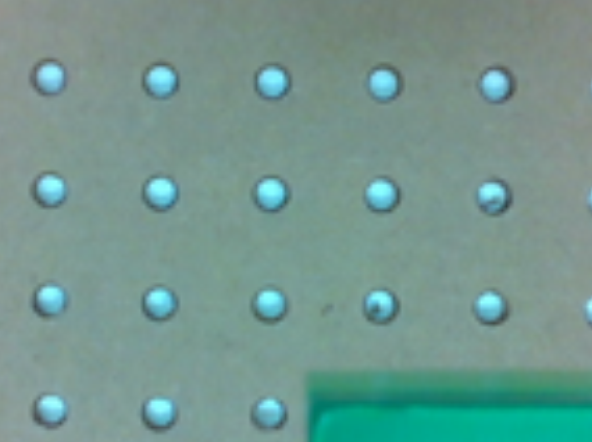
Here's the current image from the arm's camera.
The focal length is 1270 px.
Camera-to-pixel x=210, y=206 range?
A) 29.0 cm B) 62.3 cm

A) 29.0 cm

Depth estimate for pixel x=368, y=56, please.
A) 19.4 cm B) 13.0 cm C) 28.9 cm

C) 28.9 cm

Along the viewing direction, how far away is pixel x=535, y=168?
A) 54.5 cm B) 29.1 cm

B) 29.1 cm

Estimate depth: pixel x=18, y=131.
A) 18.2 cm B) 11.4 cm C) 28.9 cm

C) 28.9 cm

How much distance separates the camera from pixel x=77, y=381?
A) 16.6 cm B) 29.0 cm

B) 29.0 cm

